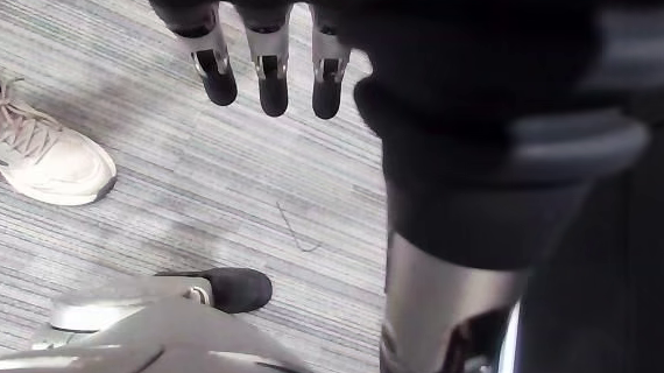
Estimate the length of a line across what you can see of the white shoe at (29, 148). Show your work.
Real span ≈ 10.2 cm
Endpoints: (10, 182), (48, 117)
Span in the image = √((48 - 10)² + (182 - 117)²) = 75 px
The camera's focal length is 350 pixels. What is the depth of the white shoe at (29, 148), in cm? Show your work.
Depth = focal length · real span / span in the image = 350 · 10.2 / 75 = 47.6 cm
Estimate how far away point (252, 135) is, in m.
0.622
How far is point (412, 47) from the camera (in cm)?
5.7
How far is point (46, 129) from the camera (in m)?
0.463
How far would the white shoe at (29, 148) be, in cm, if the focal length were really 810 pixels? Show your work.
Depth = focal length · real span / span in the image = 810 · 10.2 / 75 = 110.2 cm
